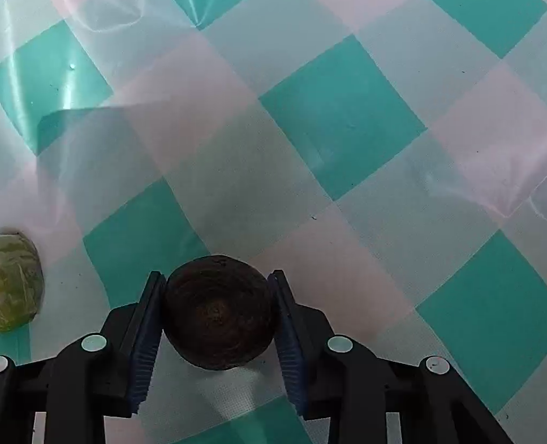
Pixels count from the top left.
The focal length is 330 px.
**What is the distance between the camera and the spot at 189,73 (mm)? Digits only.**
148

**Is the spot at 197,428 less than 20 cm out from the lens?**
Yes

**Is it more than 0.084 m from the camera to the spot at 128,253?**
Yes

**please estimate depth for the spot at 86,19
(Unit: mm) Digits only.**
133

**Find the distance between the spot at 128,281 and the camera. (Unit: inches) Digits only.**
5.6

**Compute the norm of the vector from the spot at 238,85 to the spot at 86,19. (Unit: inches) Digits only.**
3.7

